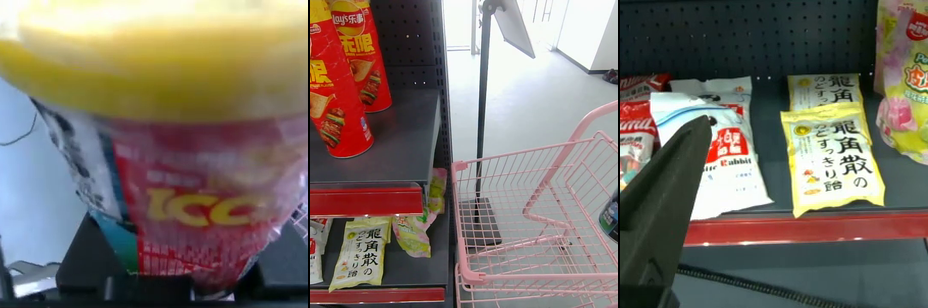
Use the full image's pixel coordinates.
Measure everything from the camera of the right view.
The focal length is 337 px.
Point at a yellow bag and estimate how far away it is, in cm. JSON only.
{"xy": [833, 154], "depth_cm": 46.7}
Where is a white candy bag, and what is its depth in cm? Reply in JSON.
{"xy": [721, 154], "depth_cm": 43.2}
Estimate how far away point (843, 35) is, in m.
0.549
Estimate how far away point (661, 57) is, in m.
0.562
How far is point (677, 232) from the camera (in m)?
0.097
